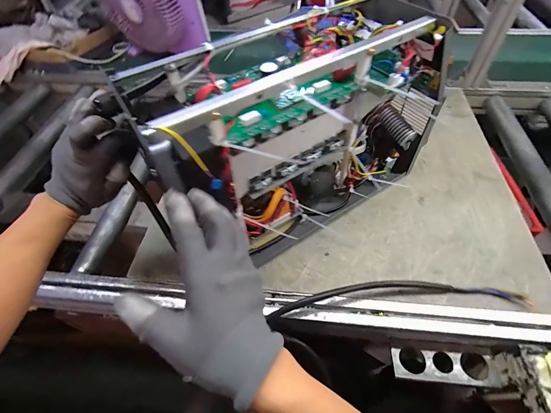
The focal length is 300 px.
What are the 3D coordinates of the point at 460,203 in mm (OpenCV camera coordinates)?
(357, -6, 566)

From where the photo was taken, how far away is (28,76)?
95.1 cm

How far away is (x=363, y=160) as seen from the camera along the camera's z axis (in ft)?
1.962

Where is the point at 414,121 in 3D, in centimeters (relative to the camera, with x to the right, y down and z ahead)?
(27.0, -16.5, 56.7)

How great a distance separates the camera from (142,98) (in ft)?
1.224

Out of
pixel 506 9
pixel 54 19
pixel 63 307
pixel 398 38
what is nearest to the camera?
pixel 398 38

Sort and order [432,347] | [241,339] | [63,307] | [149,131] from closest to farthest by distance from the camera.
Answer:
[241,339] → [149,131] → [432,347] → [63,307]

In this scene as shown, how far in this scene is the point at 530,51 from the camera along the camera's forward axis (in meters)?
0.976

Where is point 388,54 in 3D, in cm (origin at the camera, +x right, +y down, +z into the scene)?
(15.2, -20.5, 39.1)

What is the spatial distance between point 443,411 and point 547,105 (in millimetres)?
830

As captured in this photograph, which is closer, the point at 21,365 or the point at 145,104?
the point at 145,104

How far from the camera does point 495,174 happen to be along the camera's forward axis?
1.966 feet

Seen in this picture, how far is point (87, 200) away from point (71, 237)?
1.912 feet

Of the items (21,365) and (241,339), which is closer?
(241,339)

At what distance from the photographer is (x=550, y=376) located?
38.1 cm

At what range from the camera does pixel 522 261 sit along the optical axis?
1.596 ft

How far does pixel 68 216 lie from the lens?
1.293ft

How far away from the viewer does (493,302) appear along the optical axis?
45.6 cm

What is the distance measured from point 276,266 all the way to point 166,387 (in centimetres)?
95.9

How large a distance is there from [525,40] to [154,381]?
5.856 ft

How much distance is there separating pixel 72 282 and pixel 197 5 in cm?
76.0

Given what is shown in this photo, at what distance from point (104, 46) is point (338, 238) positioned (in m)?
1.033
